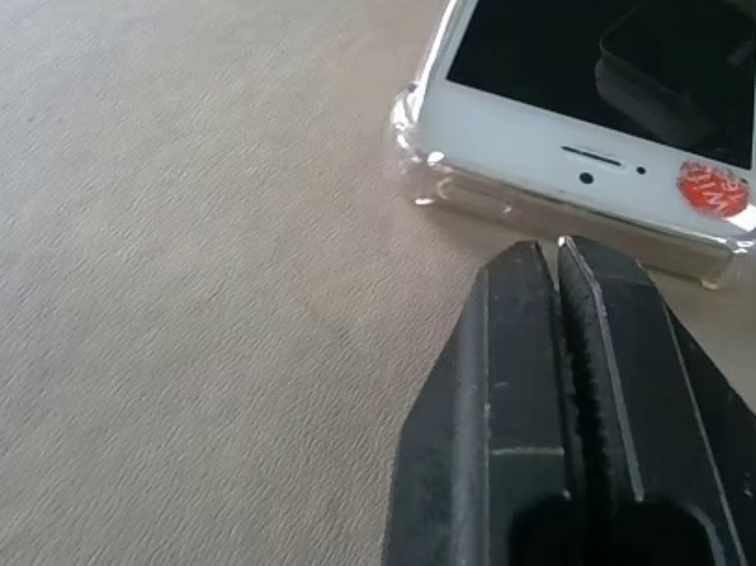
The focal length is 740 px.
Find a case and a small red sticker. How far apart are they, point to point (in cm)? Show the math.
Case: pixel (745, 219), depth ≈ 10.6 cm
Small red sticker: pixel (716, 192), depth ≈ 10.9 cm
Gap in the image plane ≈ 0.5 cm
Depth gap = 10.9 - 10.6 = 0.3 cm
Straight-line distance = √(gap in the image plane² + depth gap²) = √(0.5² + 0.3²) = 0.6 cm
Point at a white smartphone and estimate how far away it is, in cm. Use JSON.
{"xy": [597, 75], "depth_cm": 12.0}
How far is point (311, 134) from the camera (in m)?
0.117
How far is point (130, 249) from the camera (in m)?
0.099
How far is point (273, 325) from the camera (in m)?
0.096
